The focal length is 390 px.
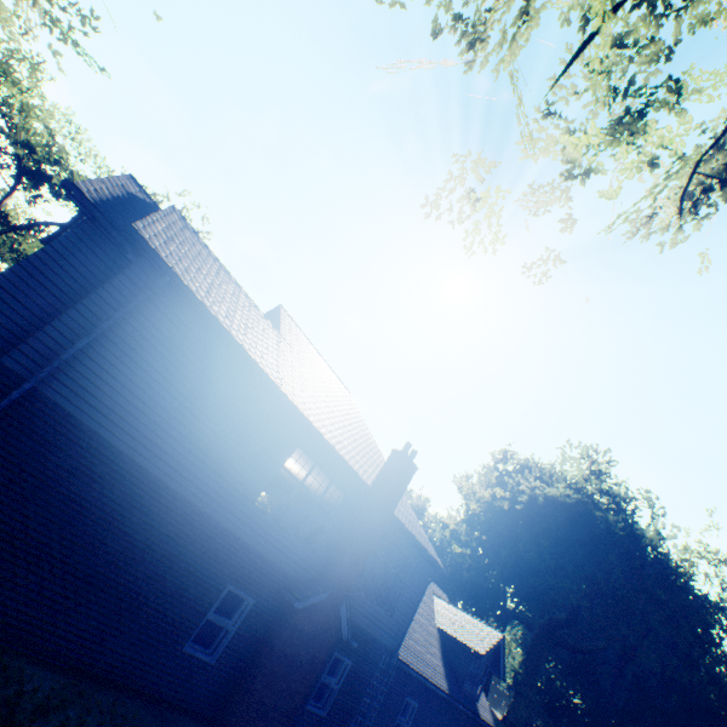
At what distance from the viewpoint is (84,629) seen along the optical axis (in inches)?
315

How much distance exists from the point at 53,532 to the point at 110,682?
355 cm

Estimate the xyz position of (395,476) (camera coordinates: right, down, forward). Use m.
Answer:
(1.10, 3.90, 13.39)

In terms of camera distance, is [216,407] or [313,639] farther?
[313,639]

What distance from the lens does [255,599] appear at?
34.7 ft

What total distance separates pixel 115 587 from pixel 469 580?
45273 mm

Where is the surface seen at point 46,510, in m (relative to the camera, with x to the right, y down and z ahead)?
(-6.07, 2.82, 7.54)

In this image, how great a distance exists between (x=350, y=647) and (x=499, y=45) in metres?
15.7

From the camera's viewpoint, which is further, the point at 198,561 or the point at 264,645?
the point at 264,645

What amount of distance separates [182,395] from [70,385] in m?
2.11

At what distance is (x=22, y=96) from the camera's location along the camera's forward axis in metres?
23.4

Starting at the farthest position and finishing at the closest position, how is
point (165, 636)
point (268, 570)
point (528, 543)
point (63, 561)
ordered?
point (528, 543) → point (268, 570) → point (165, 636) → point (63, 561)

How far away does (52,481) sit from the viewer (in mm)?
7588

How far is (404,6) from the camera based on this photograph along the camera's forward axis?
3.36 m

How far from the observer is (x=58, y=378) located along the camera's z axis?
7.60 metres

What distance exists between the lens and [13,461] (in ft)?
23.6

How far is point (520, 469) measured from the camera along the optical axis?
162 feet

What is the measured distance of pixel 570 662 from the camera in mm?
47708

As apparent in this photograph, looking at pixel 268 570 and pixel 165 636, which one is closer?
pixel 165 636

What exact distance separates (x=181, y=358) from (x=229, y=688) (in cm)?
860

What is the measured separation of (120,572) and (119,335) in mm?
5064

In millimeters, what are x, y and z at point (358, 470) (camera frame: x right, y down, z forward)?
(-180, 3527, 12818)

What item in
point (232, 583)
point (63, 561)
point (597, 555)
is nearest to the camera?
point (63, 561)
